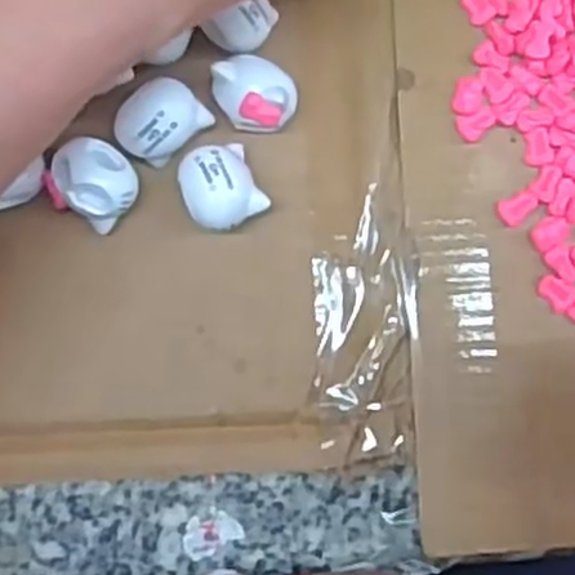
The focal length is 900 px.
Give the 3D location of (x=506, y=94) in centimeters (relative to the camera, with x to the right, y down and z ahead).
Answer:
(6.8, -6.0, 27.1)

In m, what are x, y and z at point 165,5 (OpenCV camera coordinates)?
(-0.029, -0.068, 0.216)

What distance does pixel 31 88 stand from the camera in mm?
211

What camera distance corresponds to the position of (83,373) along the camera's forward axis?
28.7cm

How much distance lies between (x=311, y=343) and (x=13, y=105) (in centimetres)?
11.4

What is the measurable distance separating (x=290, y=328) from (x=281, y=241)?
2.7 centimetres

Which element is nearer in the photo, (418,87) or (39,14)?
(39,14)

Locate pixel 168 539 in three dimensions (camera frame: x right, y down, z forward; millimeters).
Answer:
(-34, 73, 287)

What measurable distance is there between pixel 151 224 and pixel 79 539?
0.10 m

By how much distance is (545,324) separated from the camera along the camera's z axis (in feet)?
0.88

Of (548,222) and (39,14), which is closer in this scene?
(39,14)

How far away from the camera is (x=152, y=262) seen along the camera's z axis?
284 mm

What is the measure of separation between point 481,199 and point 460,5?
0.205ft

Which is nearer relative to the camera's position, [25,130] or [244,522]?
[25,130]

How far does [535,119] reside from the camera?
0.27m

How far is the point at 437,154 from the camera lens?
0.28 metres

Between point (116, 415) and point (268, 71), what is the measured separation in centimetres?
11.3

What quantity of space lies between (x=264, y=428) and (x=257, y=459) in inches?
0.40

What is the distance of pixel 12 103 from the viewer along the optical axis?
21.1 cm

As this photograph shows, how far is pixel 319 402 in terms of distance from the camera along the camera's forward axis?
27.8 cm

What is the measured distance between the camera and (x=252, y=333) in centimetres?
28.2
